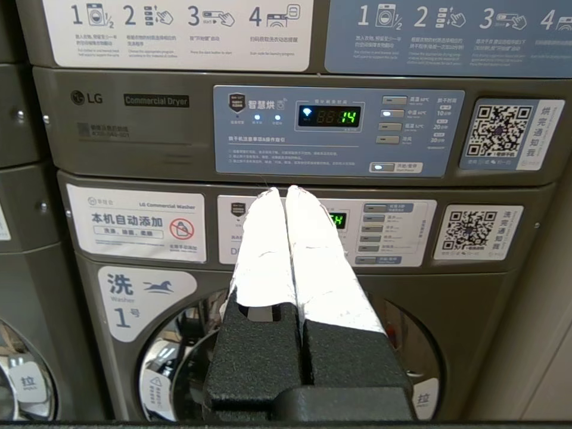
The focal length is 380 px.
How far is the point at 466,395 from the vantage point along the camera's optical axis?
0.732 m

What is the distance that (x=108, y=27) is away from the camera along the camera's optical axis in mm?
390

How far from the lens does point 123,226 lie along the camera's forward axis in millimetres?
501

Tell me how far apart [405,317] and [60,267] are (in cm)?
53.9

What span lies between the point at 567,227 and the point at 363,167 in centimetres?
33.2

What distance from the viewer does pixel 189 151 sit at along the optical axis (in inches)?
17.74

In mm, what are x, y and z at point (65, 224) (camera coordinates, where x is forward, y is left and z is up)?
(565, 337, -16)

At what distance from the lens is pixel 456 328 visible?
624 mm

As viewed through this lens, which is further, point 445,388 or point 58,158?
point 445,388

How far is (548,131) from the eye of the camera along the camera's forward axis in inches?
18.85

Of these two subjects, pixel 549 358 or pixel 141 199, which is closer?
pixel 141 199

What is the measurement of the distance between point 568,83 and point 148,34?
1.506ft

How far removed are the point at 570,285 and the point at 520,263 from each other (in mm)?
71

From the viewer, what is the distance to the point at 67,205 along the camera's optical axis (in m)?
0.507

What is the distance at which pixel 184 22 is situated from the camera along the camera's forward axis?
38.8cm

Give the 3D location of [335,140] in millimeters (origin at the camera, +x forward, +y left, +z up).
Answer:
(449, -55, 84)

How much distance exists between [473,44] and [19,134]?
0.549 m

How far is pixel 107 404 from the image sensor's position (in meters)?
0.753

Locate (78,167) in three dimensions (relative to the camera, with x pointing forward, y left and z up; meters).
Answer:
(0.465, 0.261, 0.059)

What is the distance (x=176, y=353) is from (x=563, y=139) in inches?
23.76
